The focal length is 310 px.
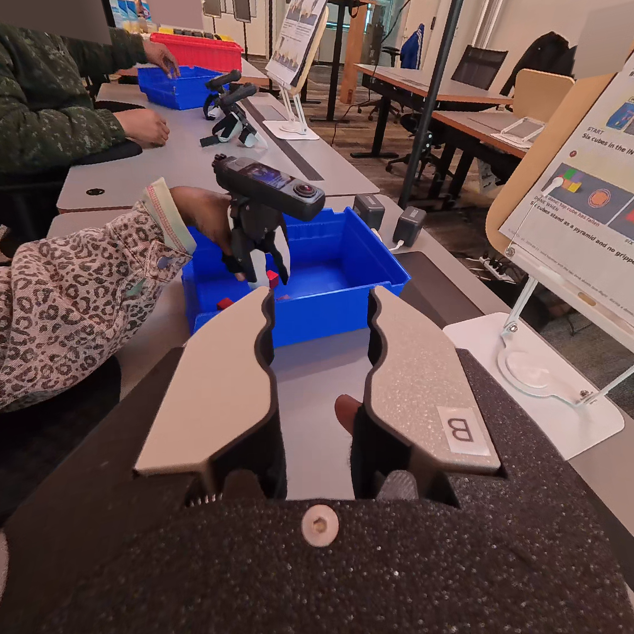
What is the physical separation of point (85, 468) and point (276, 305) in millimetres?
307

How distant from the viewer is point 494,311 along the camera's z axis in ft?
1.819

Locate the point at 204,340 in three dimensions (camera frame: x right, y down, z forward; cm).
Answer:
(-3.4, 0.7, 9.6)

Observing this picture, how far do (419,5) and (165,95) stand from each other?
5.858m

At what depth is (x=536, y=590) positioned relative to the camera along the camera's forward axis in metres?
0.043

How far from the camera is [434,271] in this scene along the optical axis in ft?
2.043

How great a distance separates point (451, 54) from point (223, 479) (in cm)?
659.4

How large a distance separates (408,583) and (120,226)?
402 mm

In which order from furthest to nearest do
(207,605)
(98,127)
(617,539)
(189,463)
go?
(98,127)
(617,539)
(189,463)
(207,605)

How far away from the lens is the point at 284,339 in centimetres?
43.6

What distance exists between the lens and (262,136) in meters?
1.089

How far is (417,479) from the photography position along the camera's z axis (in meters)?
0.065

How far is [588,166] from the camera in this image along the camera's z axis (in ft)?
1.073

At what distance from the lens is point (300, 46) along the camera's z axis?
0.939 metres

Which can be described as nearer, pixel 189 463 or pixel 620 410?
pixel 189 463

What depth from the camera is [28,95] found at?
744 millimetres

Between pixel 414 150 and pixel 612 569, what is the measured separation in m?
0.878

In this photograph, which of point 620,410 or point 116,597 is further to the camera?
point 620,410

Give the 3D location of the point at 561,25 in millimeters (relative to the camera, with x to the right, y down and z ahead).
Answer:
(2897, -3448, 3523)

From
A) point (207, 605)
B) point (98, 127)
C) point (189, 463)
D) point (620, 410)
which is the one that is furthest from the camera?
point (98, 127)

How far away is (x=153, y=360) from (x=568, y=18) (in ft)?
18.372

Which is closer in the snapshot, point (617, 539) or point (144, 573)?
point (144, 573)

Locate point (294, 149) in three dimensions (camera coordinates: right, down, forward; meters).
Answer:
(-0.076, -0.565, 1.038)
